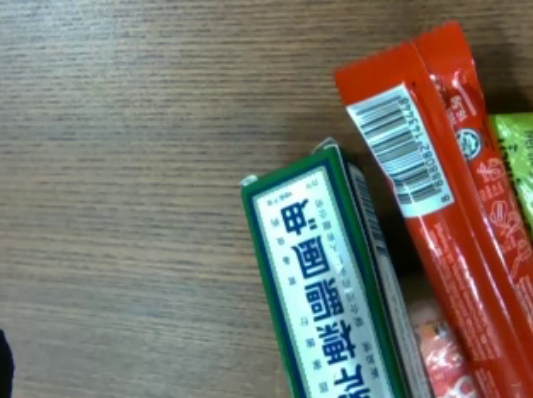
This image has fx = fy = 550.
Operator: Okay, and how long is the barcode seen at x=385, y=116?
Robot: 3.3 centimeters
Operator: Find the distance between the barcode seen at x=385, y=116 and the camera.
Robot: 14.2 centimeters
Operator: Quick check: width of the barcode seen at x=385, y=116?
Robot: 1.4 centimeters
